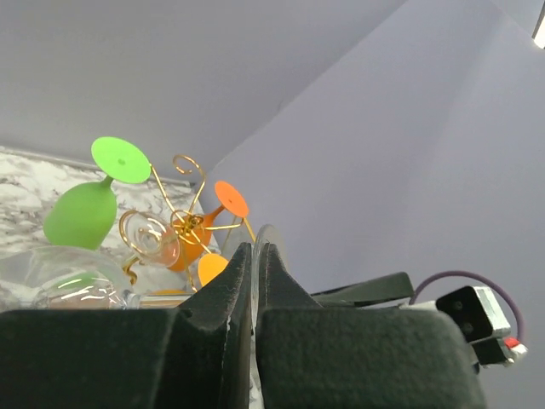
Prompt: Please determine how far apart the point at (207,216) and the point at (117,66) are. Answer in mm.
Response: That's roughly 350 mm.

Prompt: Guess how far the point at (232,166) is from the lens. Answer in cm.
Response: Depth: 109.8 cm.

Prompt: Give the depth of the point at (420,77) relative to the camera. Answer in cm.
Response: I'd say 80.9 cm.

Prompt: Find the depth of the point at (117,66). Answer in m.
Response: Approximately 0.638 m.

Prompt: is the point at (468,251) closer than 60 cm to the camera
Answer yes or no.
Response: no

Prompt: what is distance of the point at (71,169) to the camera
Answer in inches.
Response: Looks like 30.4 in.

